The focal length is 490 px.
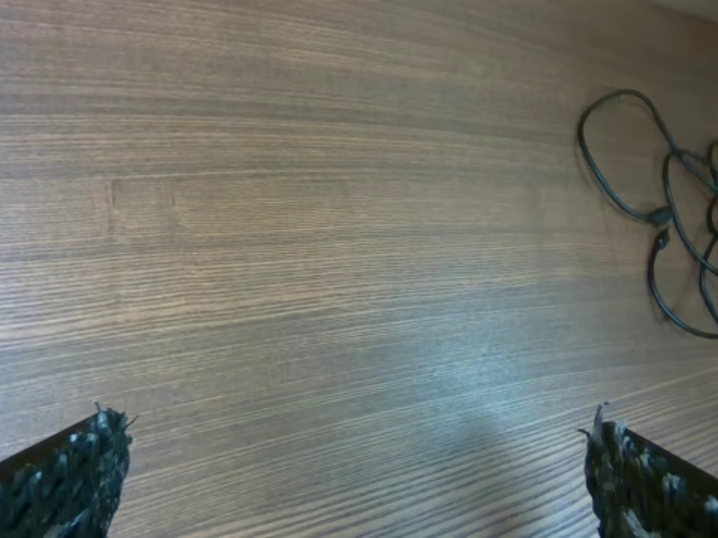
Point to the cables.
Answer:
(700, 209)

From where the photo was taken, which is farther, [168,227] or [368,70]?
[368,70]

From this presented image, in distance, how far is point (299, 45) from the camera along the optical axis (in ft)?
1.324

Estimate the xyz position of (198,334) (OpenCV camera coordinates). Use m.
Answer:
(-0.104, 0.042, 0.313)

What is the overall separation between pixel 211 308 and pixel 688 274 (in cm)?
54.6

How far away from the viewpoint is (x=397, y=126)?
42.8cm

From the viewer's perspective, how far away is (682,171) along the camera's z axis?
2.022ft

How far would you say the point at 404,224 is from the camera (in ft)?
1.331

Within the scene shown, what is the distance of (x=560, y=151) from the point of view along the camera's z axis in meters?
0.518

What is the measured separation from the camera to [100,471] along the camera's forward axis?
8.6cm

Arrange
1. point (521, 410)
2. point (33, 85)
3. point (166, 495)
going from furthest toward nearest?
point (521, 410) > point (33, 85) > point (166, 495)

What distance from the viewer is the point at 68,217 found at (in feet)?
0.975

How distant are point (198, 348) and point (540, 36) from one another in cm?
50.7

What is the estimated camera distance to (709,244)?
23.73 inches

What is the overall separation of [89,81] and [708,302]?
2.191 feet

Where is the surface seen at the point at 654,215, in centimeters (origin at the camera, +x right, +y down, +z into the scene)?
(34.6, -6.2, 56.1)

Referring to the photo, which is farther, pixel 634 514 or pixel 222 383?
pixel 222 383

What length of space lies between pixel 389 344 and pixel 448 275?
0.084m
